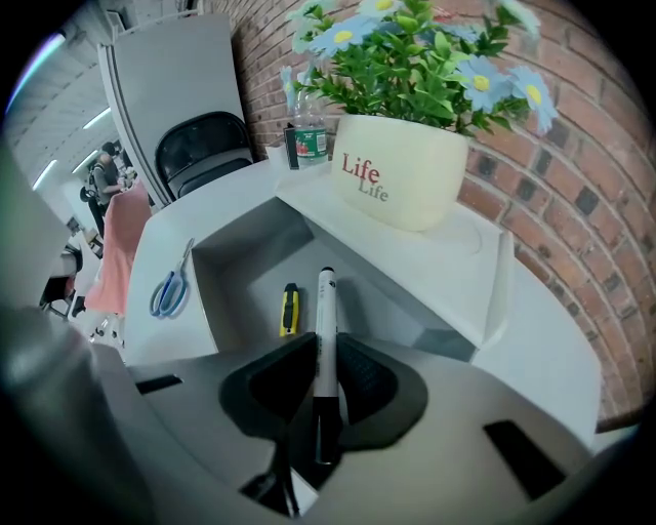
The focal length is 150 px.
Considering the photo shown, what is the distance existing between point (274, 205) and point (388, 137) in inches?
5.73

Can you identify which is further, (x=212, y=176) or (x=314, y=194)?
(x=212, y=176)

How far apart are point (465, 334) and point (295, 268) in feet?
0.553

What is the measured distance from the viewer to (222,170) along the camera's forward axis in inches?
23.45

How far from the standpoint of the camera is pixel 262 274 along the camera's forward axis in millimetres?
177

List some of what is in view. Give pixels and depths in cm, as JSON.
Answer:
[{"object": "white marker", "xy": [325, 313], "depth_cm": 11.2}, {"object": "cream flower pot", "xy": [401, 169], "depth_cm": 8.9}, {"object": "bottle", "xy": [306, 138], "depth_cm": 25.1}, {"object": "open white box", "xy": [246, 250], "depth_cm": 18.8}]

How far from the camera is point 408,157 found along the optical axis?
8.3cm

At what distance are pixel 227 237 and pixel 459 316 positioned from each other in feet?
0.737

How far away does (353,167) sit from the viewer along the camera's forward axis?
0.371 ft

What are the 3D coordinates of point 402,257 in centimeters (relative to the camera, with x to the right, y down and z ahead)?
(5.2, -0.1, 10.4)

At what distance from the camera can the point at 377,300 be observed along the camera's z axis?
149mm

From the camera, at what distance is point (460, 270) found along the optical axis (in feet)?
0.308

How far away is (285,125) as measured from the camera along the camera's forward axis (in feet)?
1.618

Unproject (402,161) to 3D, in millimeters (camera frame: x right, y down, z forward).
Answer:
(48, -64, 86)

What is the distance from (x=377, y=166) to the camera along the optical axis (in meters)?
0.098

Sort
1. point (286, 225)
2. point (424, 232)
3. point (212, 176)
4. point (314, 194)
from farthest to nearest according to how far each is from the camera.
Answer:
point (212, 176) → point (286, 225) → point (314, 194) → point (424, 232)

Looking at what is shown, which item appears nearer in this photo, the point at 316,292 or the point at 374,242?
the point at 374,242

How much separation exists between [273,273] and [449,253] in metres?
0.178
